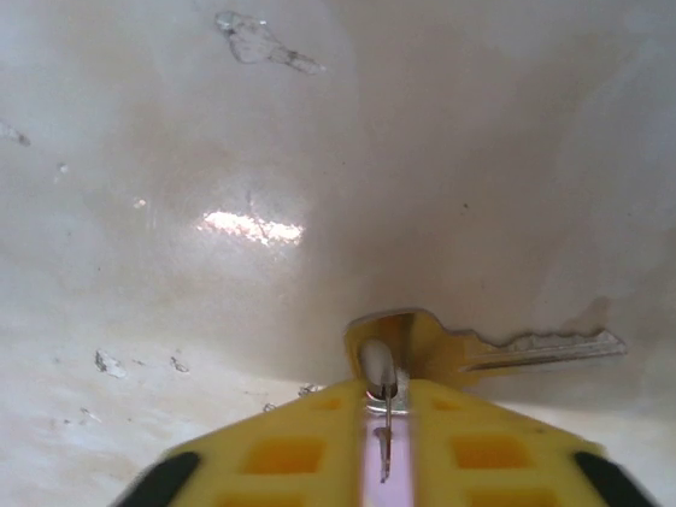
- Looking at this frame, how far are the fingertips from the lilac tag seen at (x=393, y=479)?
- roughly 3.0 cm
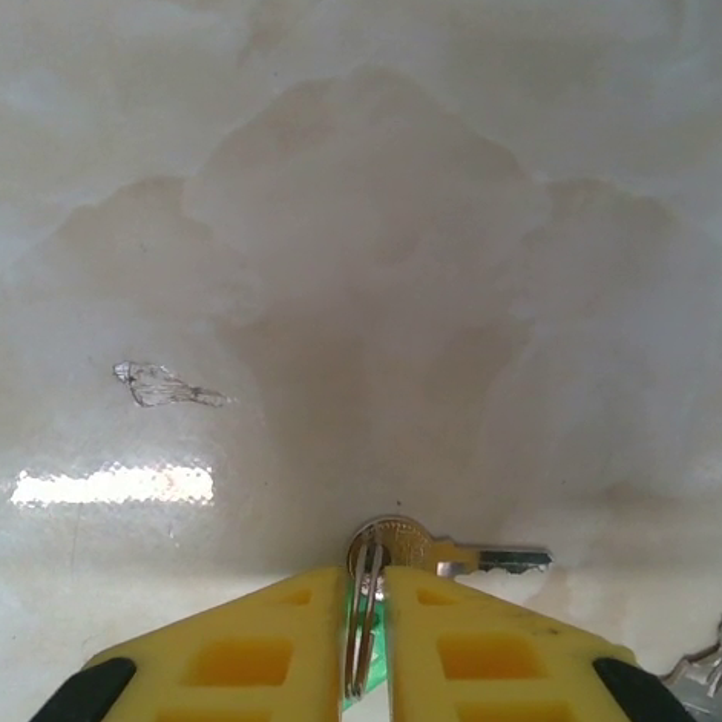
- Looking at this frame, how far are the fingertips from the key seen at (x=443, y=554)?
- roughly 1.6 cm
